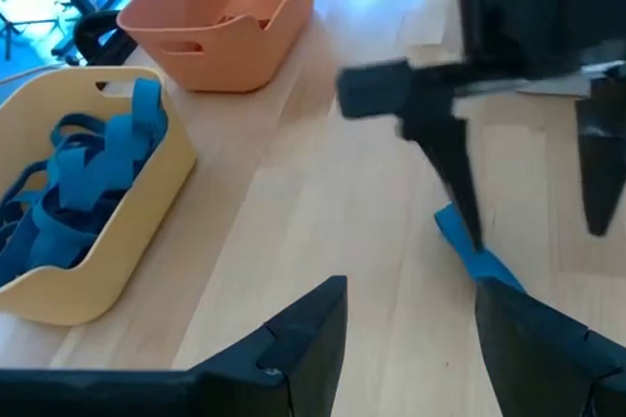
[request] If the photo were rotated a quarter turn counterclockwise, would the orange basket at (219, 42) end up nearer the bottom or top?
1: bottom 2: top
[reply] 1
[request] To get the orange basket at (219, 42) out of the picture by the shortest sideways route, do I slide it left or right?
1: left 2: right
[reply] 1
